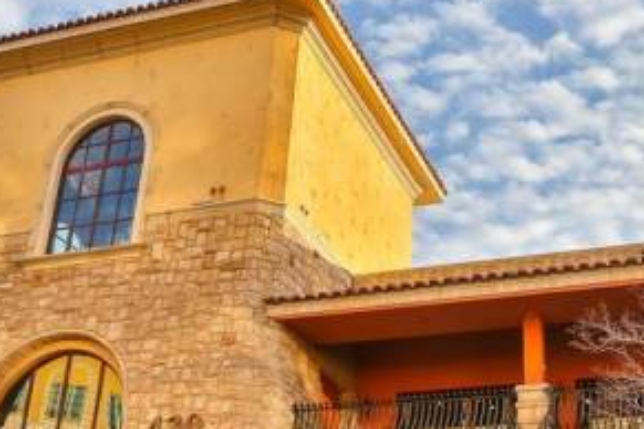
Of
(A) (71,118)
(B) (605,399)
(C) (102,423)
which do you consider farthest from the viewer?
(A) (71,118)

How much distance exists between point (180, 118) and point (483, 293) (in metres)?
7.04

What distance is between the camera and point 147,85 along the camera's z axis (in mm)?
18641

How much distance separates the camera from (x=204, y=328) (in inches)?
612

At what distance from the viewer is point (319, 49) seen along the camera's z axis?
1865 centimetres

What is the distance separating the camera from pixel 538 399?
13.4m

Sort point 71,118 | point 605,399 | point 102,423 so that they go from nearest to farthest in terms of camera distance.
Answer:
point 605,399 → point 102,423 → point 71,118

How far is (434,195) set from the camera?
24274 millimetres

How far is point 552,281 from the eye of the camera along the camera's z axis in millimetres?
13940

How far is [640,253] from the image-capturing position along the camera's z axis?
16.2 metres

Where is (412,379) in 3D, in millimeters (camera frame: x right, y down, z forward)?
(1715, 3107, 16988)

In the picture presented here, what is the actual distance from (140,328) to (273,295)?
2367mm

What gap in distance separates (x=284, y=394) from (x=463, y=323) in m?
3.27

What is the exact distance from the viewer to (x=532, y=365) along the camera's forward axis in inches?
546

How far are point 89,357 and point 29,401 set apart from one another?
1.35 metres

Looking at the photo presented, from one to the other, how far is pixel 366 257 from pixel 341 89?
3.59 meters

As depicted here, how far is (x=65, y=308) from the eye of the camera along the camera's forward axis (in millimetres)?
17041

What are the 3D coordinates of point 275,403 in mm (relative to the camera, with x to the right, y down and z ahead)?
(-738, 3091, 14914)

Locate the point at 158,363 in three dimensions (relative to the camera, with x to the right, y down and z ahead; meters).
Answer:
(-2.71, 2.52, 15.62)

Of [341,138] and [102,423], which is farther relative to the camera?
[341,138]

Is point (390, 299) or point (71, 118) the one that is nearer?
point (390, 299)

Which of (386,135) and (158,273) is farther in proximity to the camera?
(386,135)

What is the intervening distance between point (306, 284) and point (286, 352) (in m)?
1.59
